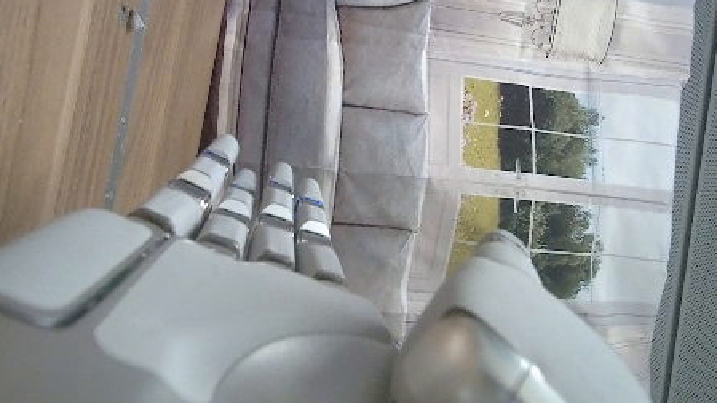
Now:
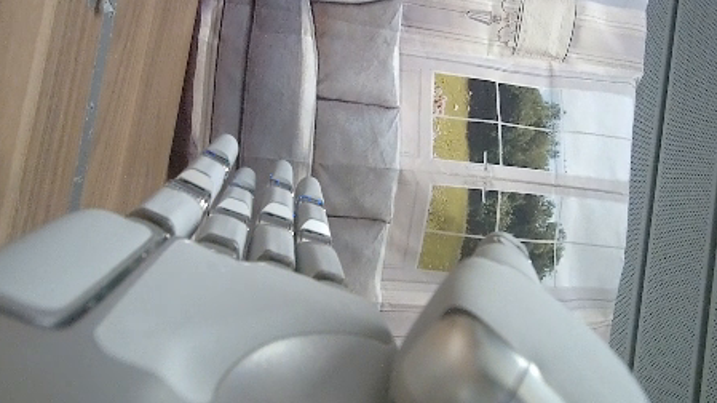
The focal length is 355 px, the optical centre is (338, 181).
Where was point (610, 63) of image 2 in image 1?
[653, 64]
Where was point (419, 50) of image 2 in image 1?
[447, 54]
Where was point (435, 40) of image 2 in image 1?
[465, 44]
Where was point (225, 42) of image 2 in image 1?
[251, 49]
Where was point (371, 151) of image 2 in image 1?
[397, 158]
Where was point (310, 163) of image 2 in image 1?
[335, 171]
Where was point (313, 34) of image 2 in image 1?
[339, 39]
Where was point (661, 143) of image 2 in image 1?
[704, 145]
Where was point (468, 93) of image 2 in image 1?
[500, 98]
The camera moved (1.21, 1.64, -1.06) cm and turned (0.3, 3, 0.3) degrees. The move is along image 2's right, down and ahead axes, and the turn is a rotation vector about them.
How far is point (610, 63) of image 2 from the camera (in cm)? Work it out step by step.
Match in image 1: (653, 64)
Lens distortion: small, but non-square pixels can throw off triangulation
Depth by eye ≈ 68.9 cm
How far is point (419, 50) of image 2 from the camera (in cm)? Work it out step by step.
Match in image 1: (447, 54)
Lens distortion: small, but non-square pixels can throw off triangulation
Depth by eye ≈ 63.8 cm
